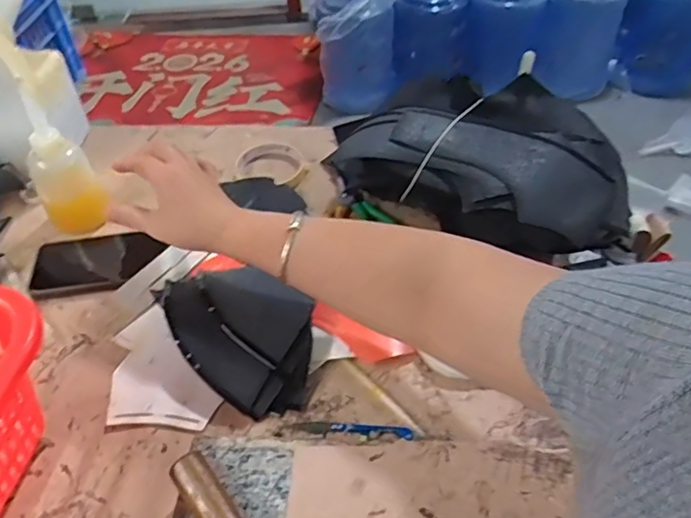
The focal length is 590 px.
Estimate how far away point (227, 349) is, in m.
0.530
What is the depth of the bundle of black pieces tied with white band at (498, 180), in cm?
64.6
